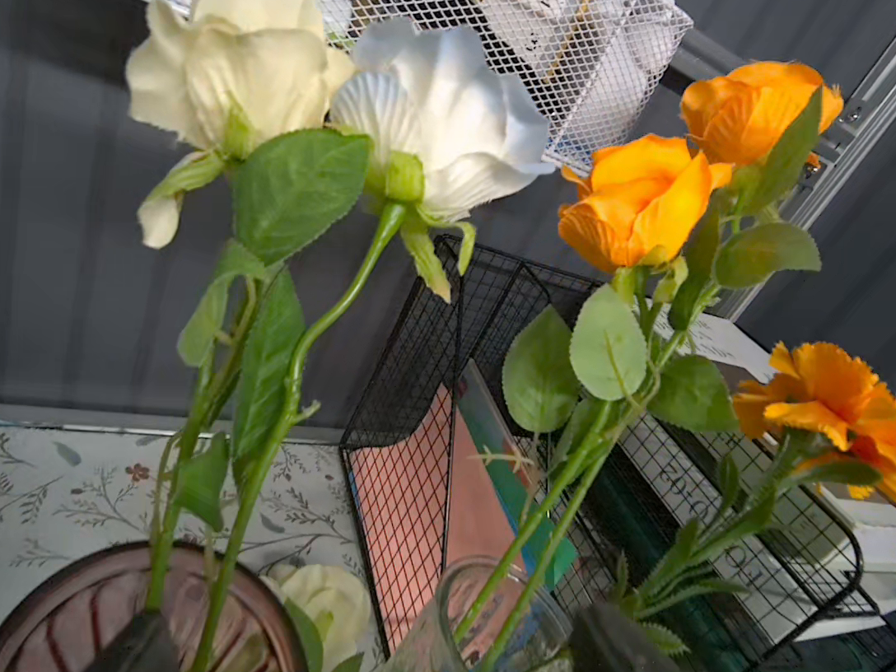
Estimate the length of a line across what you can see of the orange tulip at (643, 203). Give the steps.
Real size ≈ 5.0 cm
Opposite edges: (593, 168), (688, 235)
Size in pixels = √((688 − 593)² + (235 − 168)²) = 116 px
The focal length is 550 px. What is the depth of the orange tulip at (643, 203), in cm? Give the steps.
Depth = focal length × real size ÷ size in pixels = 550 × 5.0 ÷ 116 = 23.7 cm
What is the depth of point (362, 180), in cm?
18.0
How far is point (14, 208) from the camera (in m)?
0.415
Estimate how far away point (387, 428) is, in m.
0.625
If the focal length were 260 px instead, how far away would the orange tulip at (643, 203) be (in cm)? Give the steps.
Depth = focal length × real size ÷ size in pixels = 260 × 5.0 ÷ 116 = 11.2 cm
